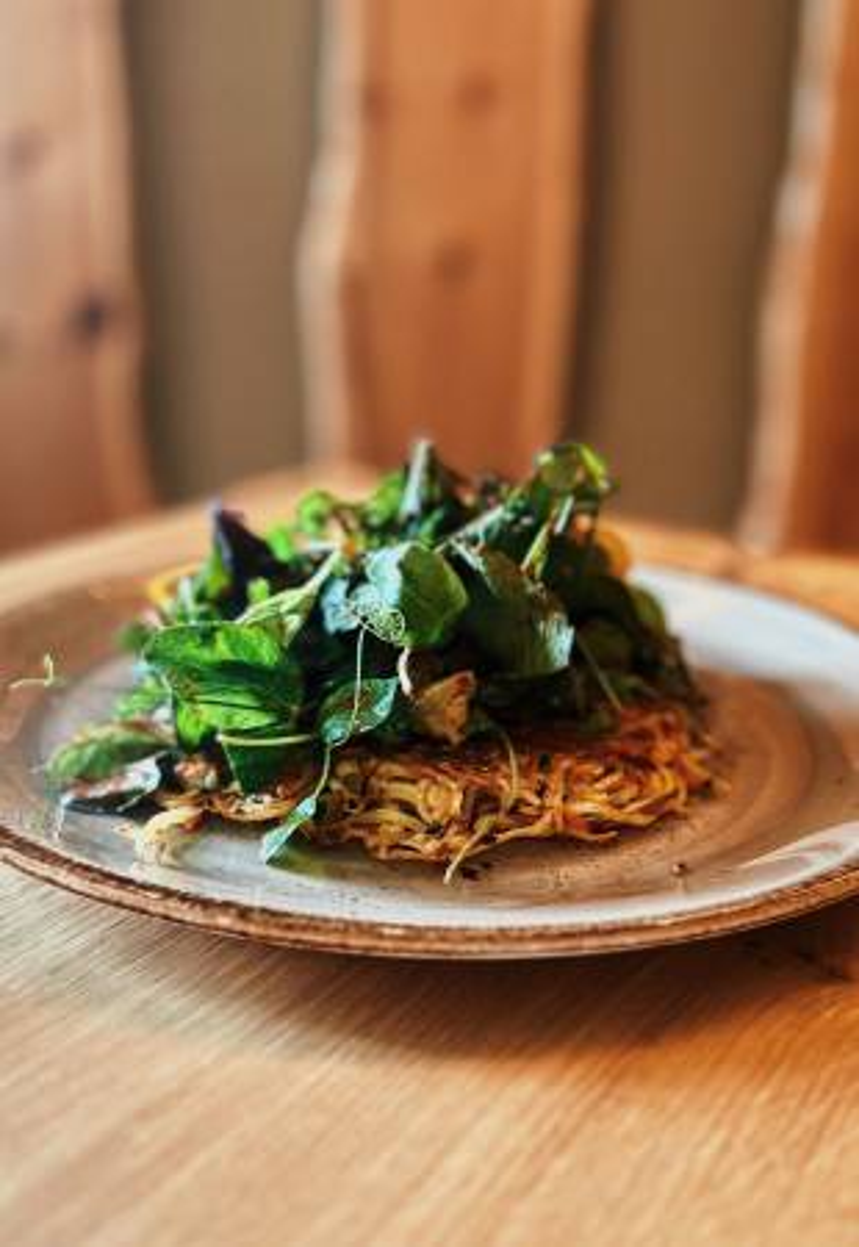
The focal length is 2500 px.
- the shredded potato @ (x=494, y=788) estimated length: 5.7 in
- the shredded potato @ (x=494, y=788) z distance from camera: 25.5 in
- the leafy garnish @ (x=381, y=635) tip-to-tip length: 6.3 in
- true distance the leafy garnish @ (x=381, y=635) to the shredded potato @ (x=494, y=788): 2.0 in
